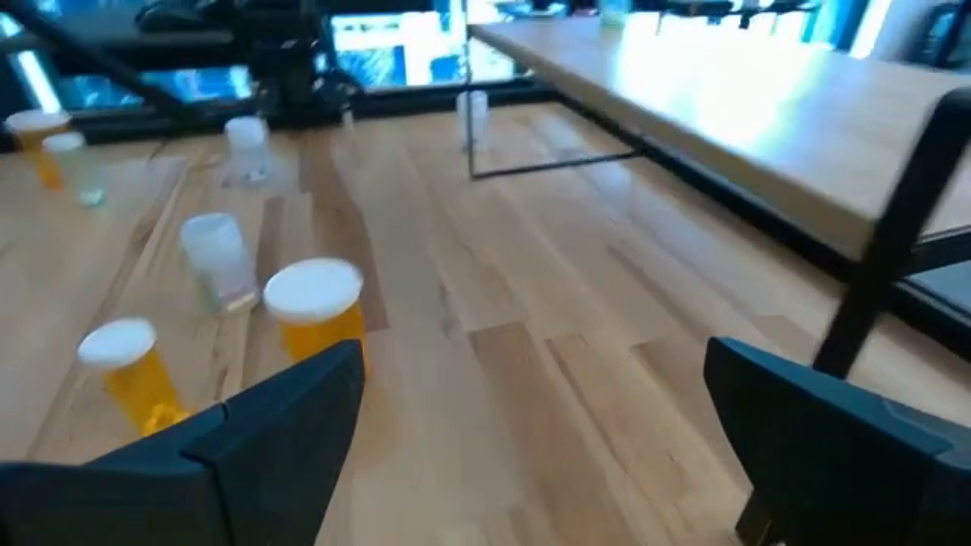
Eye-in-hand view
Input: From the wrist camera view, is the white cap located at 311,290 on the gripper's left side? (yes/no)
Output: Yes
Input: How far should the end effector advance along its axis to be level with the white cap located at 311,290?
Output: Around 12.5 centimeters forward.
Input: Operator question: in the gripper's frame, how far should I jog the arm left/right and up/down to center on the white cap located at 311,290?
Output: Move the gripper 9.9 centimeters left and 3.6 centimeters down.
